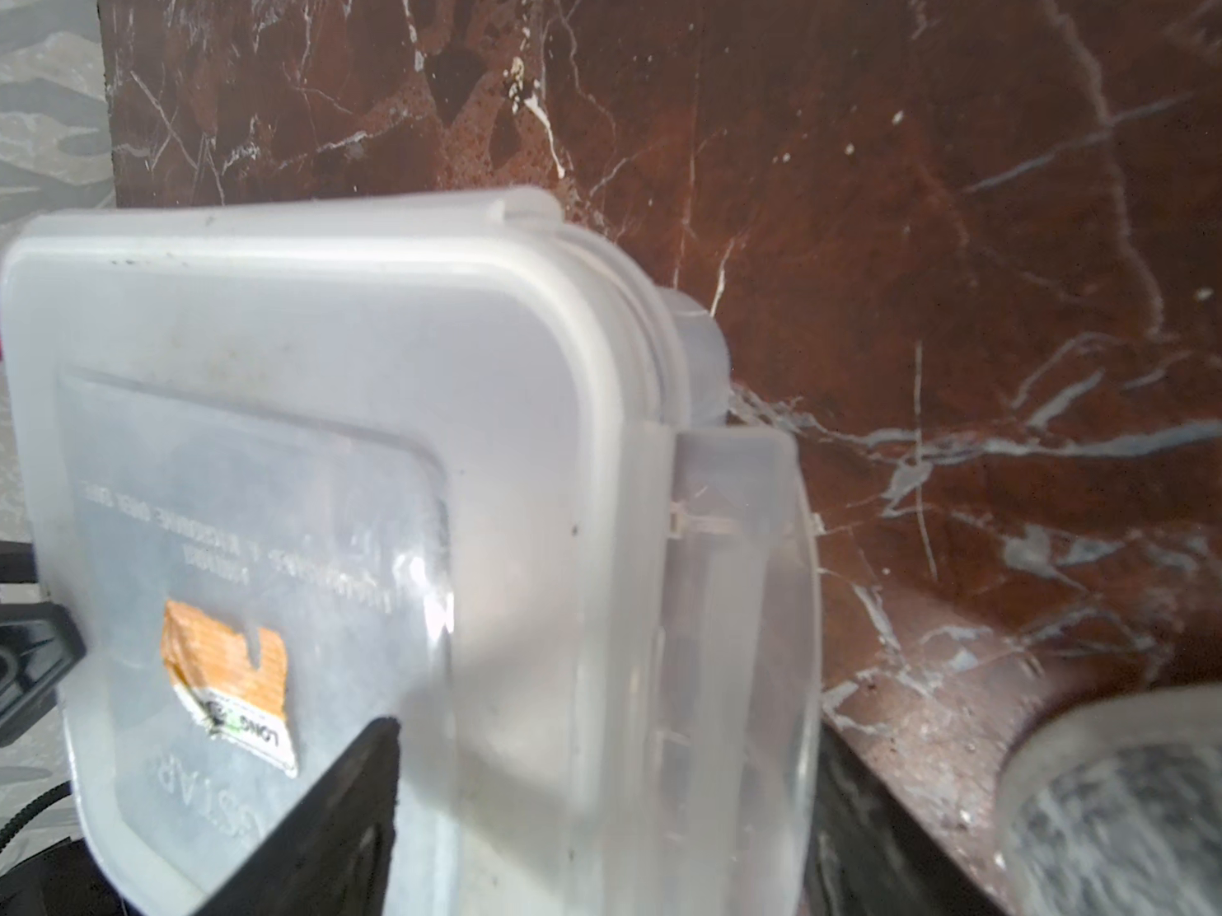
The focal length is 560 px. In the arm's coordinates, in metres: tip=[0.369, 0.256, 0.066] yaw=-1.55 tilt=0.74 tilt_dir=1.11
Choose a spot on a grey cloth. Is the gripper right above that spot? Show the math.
Grey cloth: at (1200, 801)
Spot straight below the gripper: (595, 742)
Error right in the image ≈ 0.077 m
Error up in the image ≈ 0.001 m
Image right, in the arm's axes = (cos(yaw), sin(yaw)) = (cos(-1.55), sin(-1.55)) = (0.021, -1.000)
Image up, in the arm's axes = (-sin(yaw), cos(yaw)) = (1.000, 0.021)
Move = error right × image right + error up × image up = 0.077 × (0.021, -1.000) + 0.001 × (1.000, 0.021) = (0.003, -0.077) m
Target = tip + move = (0.369, 0.256) + (0.003, -0.077) = (0.372, 0.179) m
Distance to move = √(0.003² + (-0.077)²) = 0.077 m
Lined up (within 0.02 m)? 0.077 ≥ 0.02, so no
